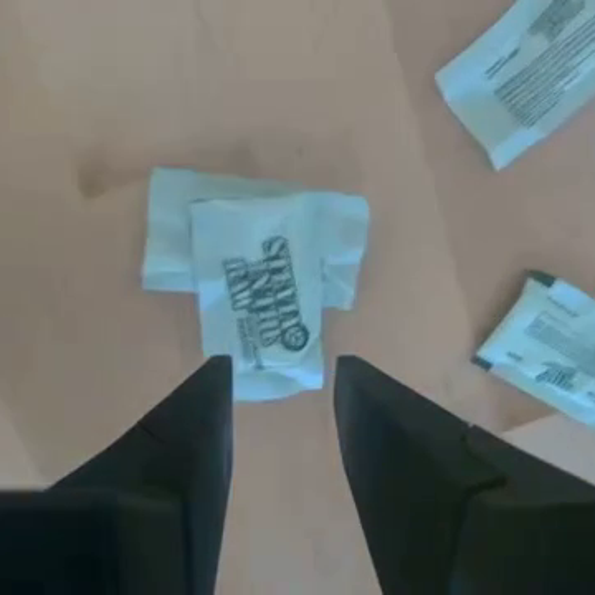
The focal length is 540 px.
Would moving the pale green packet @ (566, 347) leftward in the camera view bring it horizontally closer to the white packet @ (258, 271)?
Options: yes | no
yes
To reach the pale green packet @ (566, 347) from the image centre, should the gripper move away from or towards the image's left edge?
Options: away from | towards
away from
